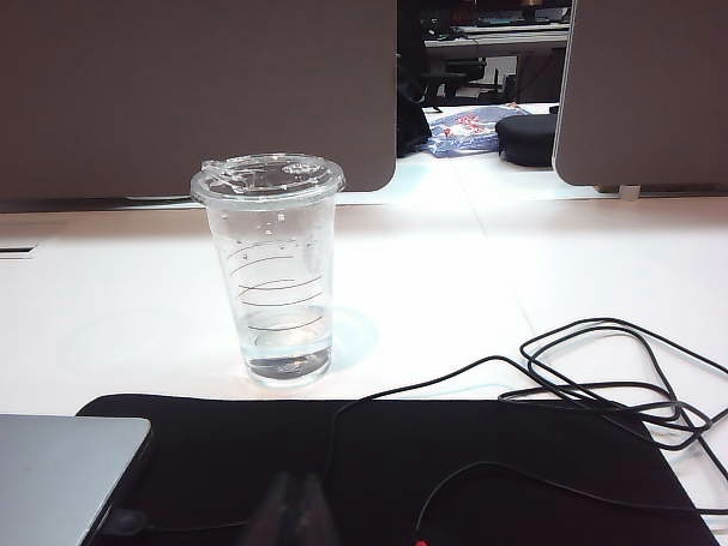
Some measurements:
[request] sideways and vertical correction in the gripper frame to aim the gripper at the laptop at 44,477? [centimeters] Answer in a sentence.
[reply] In the gripper's frame, pointing the fingers straight at the laptop at 44,477 calls for a shift of 15.3 cm left and 15.2 cm down.
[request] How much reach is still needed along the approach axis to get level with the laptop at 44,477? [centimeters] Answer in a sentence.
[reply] The forward distance from the fingertips along the approach axis to the laptop at 44,477 is 12.6 cm.
